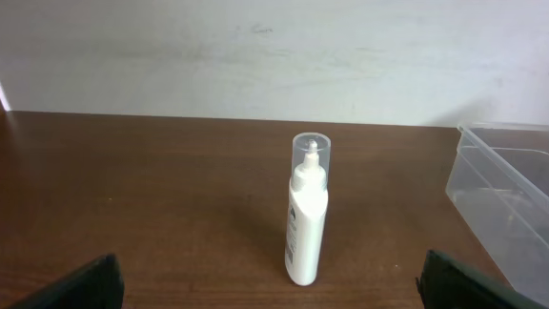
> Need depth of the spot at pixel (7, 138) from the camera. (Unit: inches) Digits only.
21
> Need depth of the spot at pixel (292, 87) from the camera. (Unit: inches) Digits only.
23
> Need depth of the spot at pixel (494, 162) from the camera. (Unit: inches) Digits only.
12
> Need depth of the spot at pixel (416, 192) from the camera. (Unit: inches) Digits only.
17
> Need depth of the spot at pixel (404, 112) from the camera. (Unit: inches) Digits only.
24
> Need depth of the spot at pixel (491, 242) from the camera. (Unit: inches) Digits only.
13
